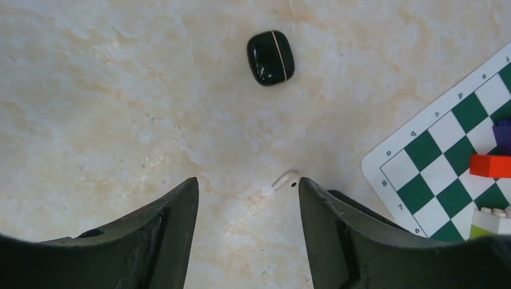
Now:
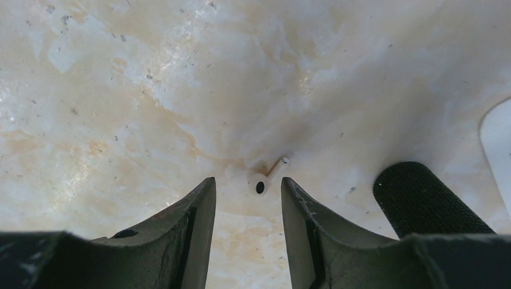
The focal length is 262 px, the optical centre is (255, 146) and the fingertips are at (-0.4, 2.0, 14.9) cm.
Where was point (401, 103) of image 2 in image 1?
[317, 156]
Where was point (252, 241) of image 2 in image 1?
[243, 258]
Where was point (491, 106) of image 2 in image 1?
[362, 156]
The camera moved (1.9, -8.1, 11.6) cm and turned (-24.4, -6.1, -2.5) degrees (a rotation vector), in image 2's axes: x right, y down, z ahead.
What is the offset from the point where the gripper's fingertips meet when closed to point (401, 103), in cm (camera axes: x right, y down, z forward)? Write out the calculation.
In image 1: (317, 156)
Lens distortion: small
Without the rotation = (317, 156) rotated by (24.4, 6.1, 2.5) degrees = (356, 41)
Disparity in y = 41 - 103 = -62 px
Pixels from centre = 41 - 146 = -105 px
Depth = (focal length × move down - pixels from centre × move ahead) / disparity = (262 × (-8.1) - (-105) × 11.6) / (-62) = (-2122.2 - (-1218)) / (-62) = -904.2 / (-62) = 14.6 cm
Right of the camera = (x - centre x) × depth / focal length = (401 - 255) × 14.6 / 262 = 8.1 cm
Down from the camera = (y - centre y) × depth / focal length = (103 - 146) × 14.6 / 262 = -2.4 cm
Offset = (right, down, depth) - fingertips = (8.1, -2.4, 14.6) - (-0.4, 2.0, 14.9) = (8.5, -4.4, -0.3) cm
Between the fingers? no
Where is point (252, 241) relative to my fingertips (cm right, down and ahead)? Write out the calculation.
In image 1: (243, 258)
Lens distortion: small
Without the rotation = (243, 258) rotated by (24.4, 6.1, 2.5) degrees = (269, 140)
Disparity in y = 140 - 241 = -101 px
Pixels from centre = 140 - 146 = -6 px
Depth = (focal length × move down - pixels from centre × move ahead) / disparity = (262 × (-8.1) - (-6) × 11.6) / (-101) = (-2122.2 - (-69.6)) / (-101) = -2052.6 / (-101) = 20.3 cm
Right of the camera = (x - centre x) × depth / focal length = (252 - 255) × 20.3 / 262 = -0.2 cm
Down from the camera = (y - centre y) × depth / focal length = (241 - 146) × 20.3 / 262 = 7.4 cm
Offset = (right, down, depth) - fingertips = (-0.2, 7.4, 20.3) - (-0.4, 2.0, 14.9) = (0.2, 5.4, 5.4) cm
Between the fingers? no
